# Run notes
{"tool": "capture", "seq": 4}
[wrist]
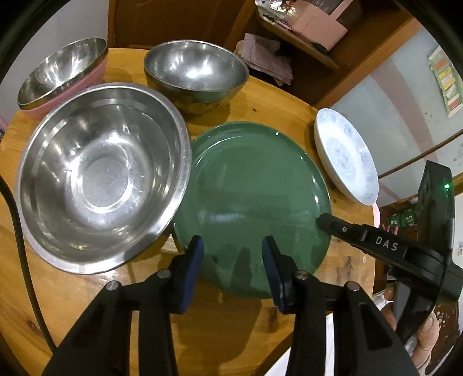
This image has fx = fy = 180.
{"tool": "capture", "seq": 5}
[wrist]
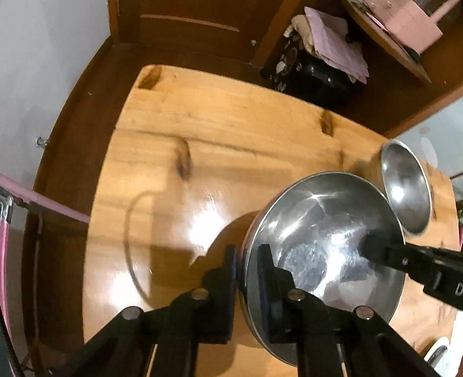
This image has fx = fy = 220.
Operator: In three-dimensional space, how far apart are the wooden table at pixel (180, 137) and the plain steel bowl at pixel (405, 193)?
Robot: 26.5 cm
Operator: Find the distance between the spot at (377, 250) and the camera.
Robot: 13.0 cm
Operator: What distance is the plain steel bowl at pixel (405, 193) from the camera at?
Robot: 21.2 cm
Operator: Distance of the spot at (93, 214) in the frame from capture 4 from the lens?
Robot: 11.3 cm
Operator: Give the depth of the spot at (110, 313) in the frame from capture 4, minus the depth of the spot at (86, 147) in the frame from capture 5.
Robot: -75.1 cm
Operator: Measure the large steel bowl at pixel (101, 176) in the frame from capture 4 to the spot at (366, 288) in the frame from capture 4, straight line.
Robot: 38.6 cm
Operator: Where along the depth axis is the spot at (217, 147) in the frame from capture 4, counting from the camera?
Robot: 16.5 cm
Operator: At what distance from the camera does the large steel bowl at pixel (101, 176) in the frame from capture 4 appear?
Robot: 12.1 cm
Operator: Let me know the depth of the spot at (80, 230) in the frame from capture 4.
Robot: 9.9 cm
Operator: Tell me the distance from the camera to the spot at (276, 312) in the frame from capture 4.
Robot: 14.7 cm
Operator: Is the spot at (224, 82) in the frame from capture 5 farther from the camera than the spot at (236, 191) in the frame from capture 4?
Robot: Yes
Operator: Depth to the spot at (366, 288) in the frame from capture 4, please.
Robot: 20.3 cm
